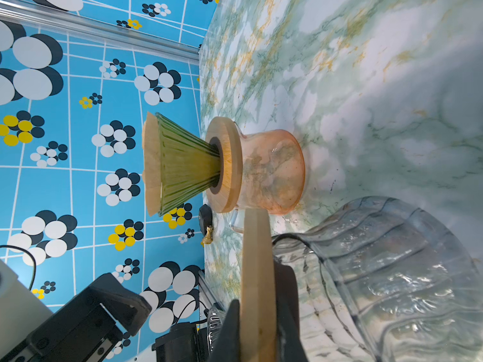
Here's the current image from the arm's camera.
Left or right: which direction should I push the brown paper filter seen at [149, 163] to close its gap with the photo's centre line? Answer: Right.
Which half of the photo should I crop off to keep the brown paper filter seen at [149, 163], right or left? Answer: Right.
